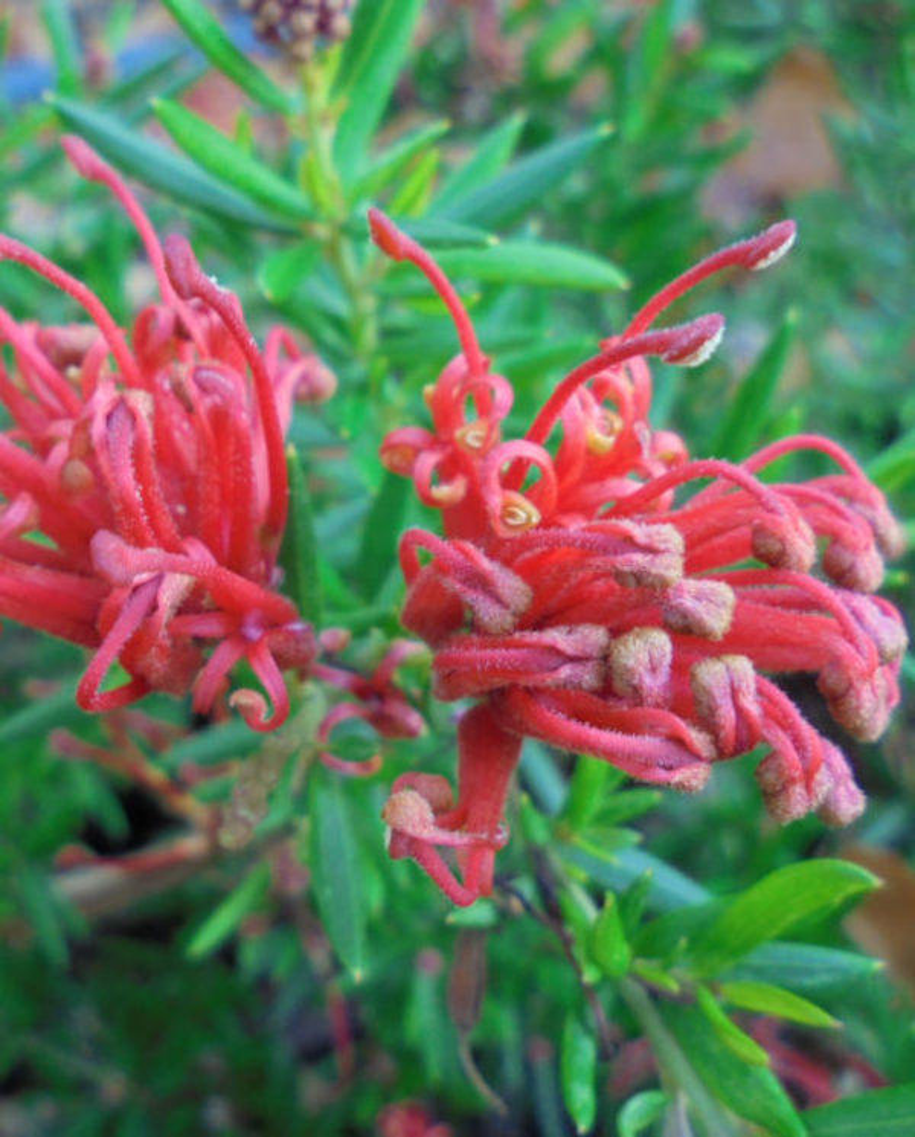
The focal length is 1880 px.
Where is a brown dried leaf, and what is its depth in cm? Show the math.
Location: (783, 138)
Opposite edges: (732, 222), (830, 61)
Size in the image = sqrt((830 - 732)**2 + (222 - 61)**2) = 188 px
Actual size ~ 3.0 cm
Distance from the camera = focal length * actual size / size in the image = 1880 * 3.0 / 188 = 30.0 cm
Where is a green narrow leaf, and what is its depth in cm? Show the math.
Location: (160, 167)
Opposite edges: (48, 99), (285, 231)
Size in the image = sqrt((285 - 48)**2 + (231 - 99)**2) = 271 px
Actual size ~ 2.3 cm
Distance from the camera = focal length * actual size / size in the image = 1880 * 2.3 / 271 = 16.0 cm
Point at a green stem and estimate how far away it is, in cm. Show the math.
Location: (337, 212)
Opposite edges: (307, 66), (368, 362)
Size in the image = sqrt((368 - 307)**2 + (362 - 66)**2) = 302 px
Actual size ~ 2.7 cm
Distance from the camera = focal length * actual size / size in the image = 1880 * 2.7 / 302 = 16.8 cm
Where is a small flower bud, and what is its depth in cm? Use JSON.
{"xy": [642, 666], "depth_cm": 12.3}
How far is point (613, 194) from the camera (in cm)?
22.6
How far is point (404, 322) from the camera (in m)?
0.179
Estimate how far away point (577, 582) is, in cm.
13.0
